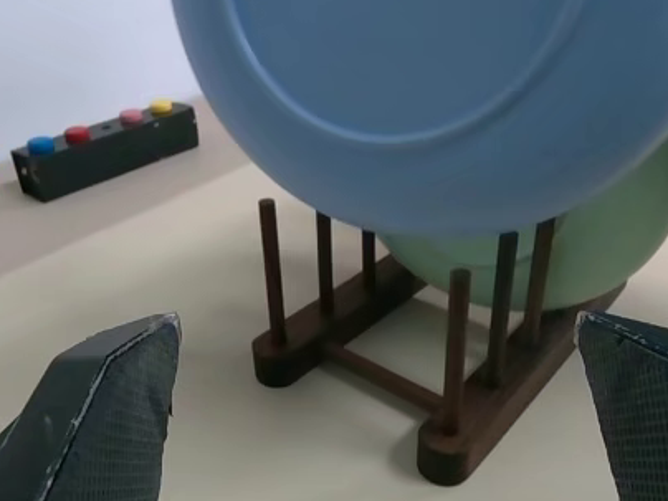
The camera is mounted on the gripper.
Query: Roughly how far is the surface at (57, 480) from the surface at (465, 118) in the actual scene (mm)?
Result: 159 millimetres.
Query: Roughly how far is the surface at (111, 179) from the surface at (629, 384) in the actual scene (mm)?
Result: 566 millimetres.
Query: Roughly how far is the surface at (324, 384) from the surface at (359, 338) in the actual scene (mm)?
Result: 42 millimetres.
